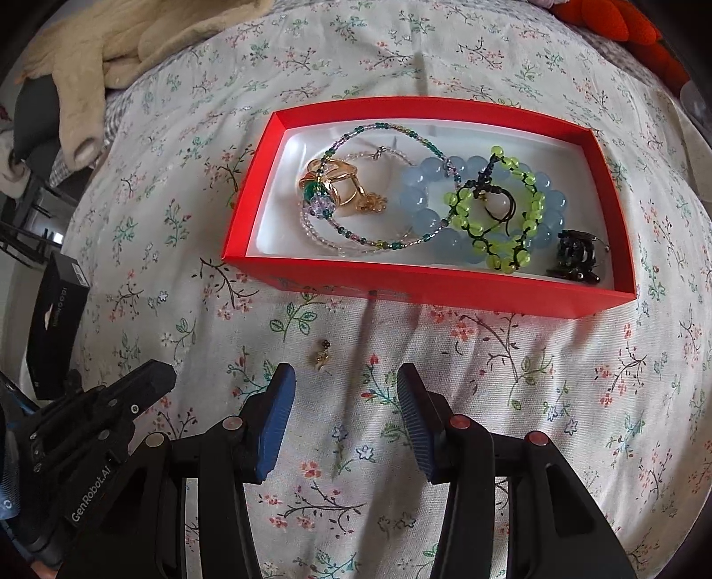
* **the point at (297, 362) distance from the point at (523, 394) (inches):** 4.9
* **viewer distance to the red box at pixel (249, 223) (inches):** 4.7
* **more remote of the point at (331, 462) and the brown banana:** Not in view
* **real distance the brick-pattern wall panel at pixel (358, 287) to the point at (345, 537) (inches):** Not in the image
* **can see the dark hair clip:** YES
